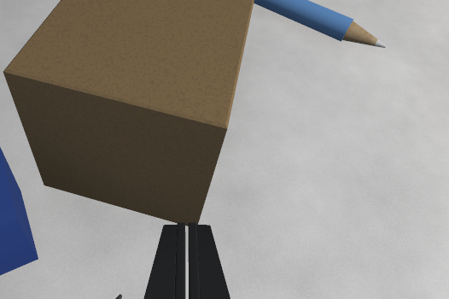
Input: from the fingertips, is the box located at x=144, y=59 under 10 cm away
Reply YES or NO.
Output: YES.
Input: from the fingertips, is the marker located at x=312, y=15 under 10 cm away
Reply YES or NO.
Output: NO.
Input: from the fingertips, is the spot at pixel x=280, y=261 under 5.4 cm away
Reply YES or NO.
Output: NO.
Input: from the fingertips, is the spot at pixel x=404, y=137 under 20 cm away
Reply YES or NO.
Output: YES.
